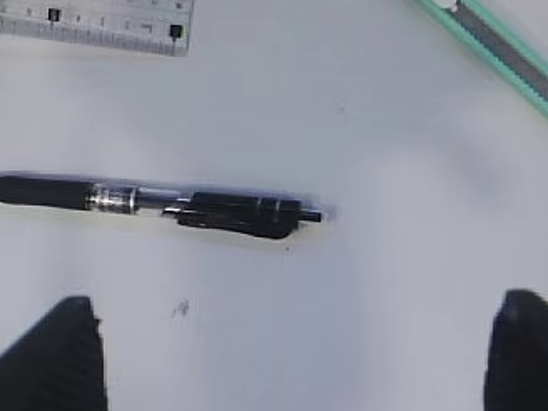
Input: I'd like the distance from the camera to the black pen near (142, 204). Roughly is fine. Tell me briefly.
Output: Maybe 328 mm.
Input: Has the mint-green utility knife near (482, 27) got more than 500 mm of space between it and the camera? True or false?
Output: False.
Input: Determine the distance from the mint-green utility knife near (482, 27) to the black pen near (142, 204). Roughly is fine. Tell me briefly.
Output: roughly 149 mm
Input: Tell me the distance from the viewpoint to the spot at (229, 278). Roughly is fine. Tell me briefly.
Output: The depth is 332 mm.
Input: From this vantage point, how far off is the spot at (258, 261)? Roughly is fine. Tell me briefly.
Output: Depth: 330 mm.
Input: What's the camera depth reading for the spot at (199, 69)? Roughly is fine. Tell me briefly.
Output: Around 332 mm.
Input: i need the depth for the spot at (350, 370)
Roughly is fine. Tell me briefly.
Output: That's 325 mm.
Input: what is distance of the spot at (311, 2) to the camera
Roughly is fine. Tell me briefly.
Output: I'd say 324 mm.
